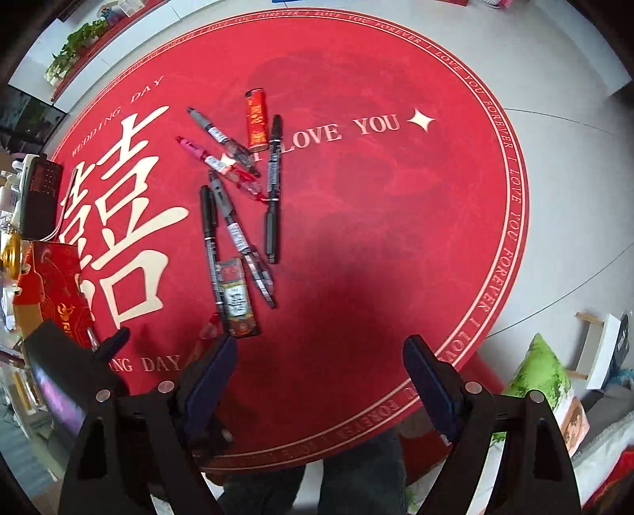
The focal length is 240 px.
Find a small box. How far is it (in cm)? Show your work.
Location: (237, 297)
Edge pixels: (227, 261), (245, 337)
Size in pixels = sqrt((245 - 227)^2 + (337 - 261)^2) = 78 px
Real size: about 6.7 cm
Distance = focal length * real size / size in pixels = 240 * 6.7 / 78 = 20.6 cm
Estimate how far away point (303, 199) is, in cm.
20.2
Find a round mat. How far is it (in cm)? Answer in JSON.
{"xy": [396, 222], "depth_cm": 19.5}
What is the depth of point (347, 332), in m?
0.198
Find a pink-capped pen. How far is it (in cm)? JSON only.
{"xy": [194, 149], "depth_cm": 20.5}
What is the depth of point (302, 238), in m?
0.202
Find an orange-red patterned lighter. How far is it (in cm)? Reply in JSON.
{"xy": [256, 119], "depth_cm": 19.6}
